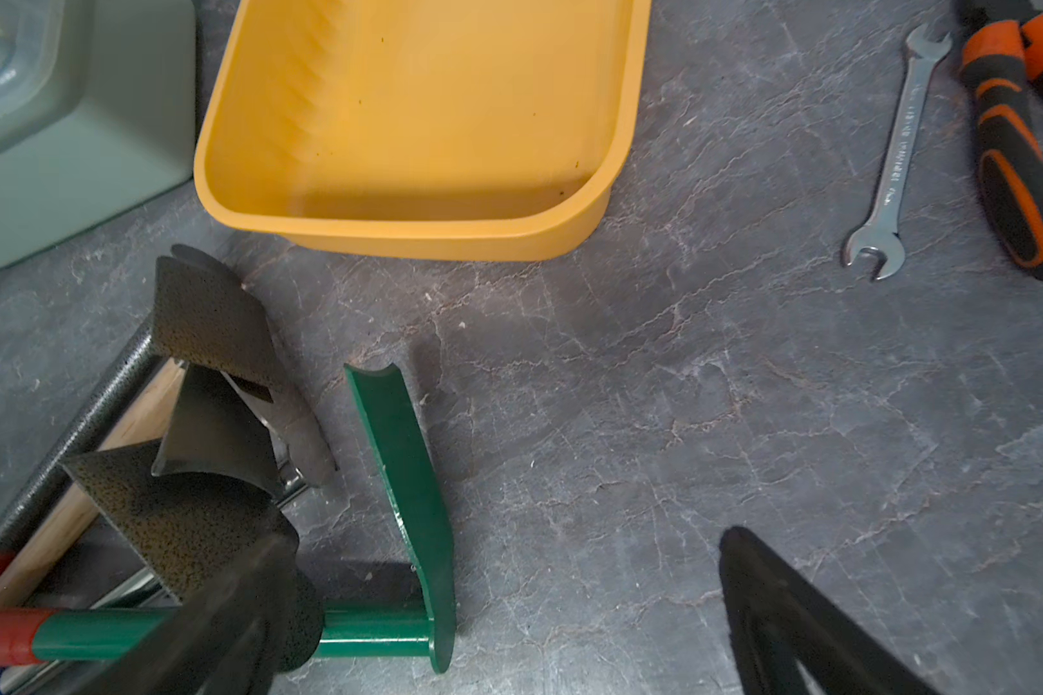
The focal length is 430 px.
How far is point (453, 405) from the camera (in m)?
0.25
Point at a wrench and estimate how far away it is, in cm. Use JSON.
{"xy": [875, 239], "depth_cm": 21.1}
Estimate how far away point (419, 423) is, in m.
0.26
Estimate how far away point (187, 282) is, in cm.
26.1
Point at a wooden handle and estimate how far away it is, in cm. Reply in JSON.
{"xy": [141, 424], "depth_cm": 28.0}
